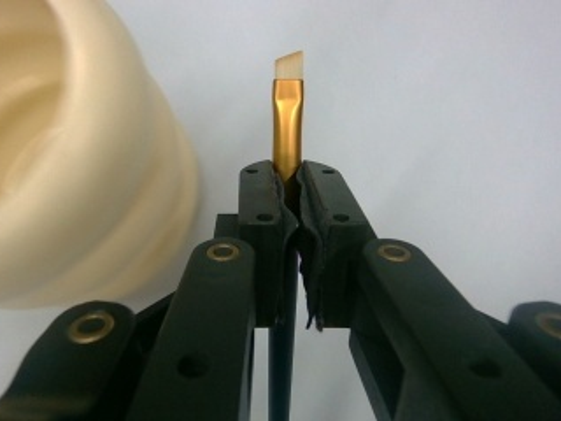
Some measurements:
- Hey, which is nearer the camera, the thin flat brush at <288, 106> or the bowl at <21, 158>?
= thin flat brush
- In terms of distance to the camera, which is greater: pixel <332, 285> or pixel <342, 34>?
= pixel <342, 34>
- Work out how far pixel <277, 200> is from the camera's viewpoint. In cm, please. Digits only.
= 9.2
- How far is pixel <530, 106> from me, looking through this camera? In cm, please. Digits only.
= 18.2
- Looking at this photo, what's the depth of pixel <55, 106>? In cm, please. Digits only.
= 16.1
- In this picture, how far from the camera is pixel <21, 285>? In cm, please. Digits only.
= 9.1
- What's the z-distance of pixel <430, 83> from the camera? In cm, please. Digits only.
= 18.4
